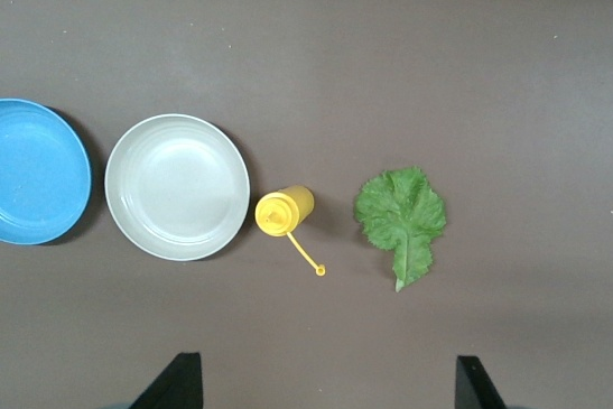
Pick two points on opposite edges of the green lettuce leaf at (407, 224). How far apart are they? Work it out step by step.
True span ≈ 14.2 cm
Edge pixels: (380, 175), (430, 265)
Span in the image = √((430 − 380)² + (265 − 175)²) = 103 px
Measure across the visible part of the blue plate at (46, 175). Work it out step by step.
True span ≈ 18.3 cm
Edge pixels: (45, 108), (45, 241)
Span in the image = 241 − 108 = 133 px
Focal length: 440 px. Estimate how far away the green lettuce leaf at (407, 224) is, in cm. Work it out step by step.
Distance = focal length × true span ÷ span in the image = 440 × 14.2 ÷ 103 = 60.7 cm
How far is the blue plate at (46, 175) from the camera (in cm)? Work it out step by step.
Distance = focal length × true span ÷ span in the image = 440 × 18.3 ÷ 133 = 60.5 cm
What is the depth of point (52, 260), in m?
0.626
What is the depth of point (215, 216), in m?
0.606
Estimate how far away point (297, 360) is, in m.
0.635
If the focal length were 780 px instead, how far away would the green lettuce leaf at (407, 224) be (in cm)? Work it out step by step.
Distance = focal length × true span ÷ span in the image = 780 × 14.2 ÷ 103 = 107.5 cm
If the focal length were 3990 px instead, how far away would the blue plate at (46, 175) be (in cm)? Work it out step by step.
Distance = focal length × true span ÷ span in the image = 3990 × 18.3 ÷ 133 = 549.0 cm
